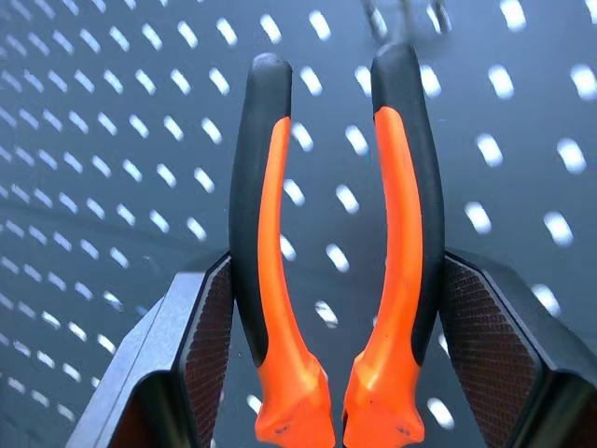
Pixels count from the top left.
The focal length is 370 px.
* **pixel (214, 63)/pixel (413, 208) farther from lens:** Pixel (214, 63)
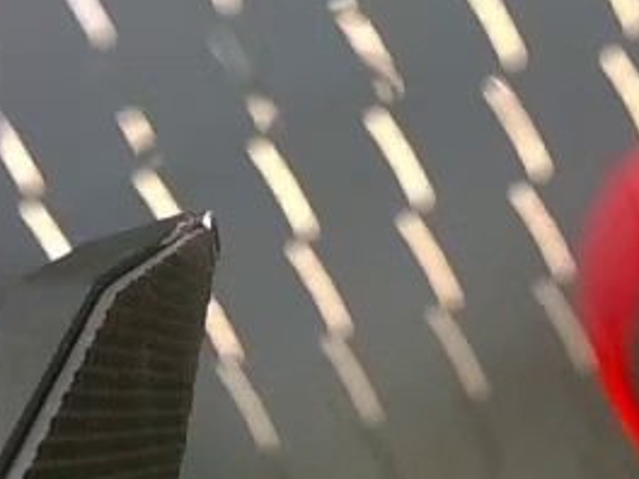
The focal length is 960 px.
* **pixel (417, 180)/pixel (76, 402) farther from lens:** Pixel (417, 180)
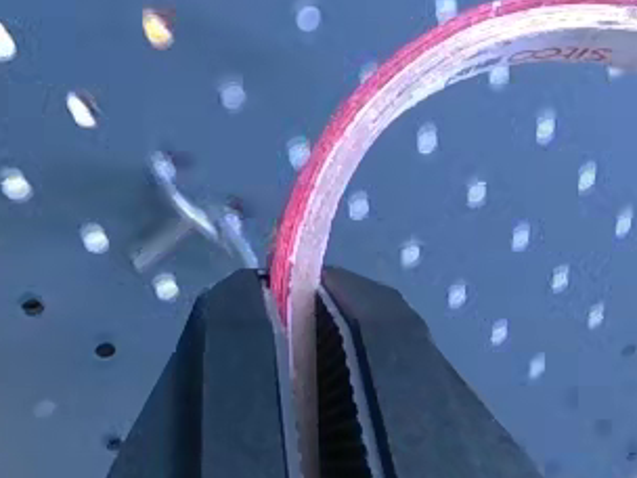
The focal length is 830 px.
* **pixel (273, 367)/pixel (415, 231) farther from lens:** Pixel (415, 231)
